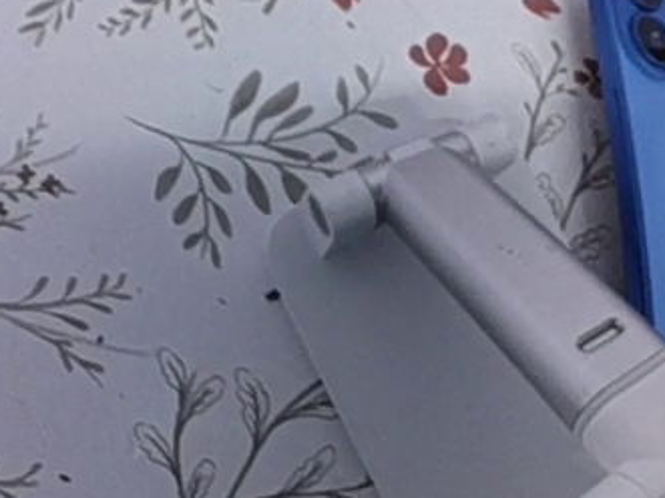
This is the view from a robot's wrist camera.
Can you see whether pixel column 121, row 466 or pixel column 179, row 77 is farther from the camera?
pixel column 179, row 77
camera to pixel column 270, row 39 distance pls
0.162 metres
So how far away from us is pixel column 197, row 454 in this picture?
0.138 metres
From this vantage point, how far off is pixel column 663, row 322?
0.149 metres
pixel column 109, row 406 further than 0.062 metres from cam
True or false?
true
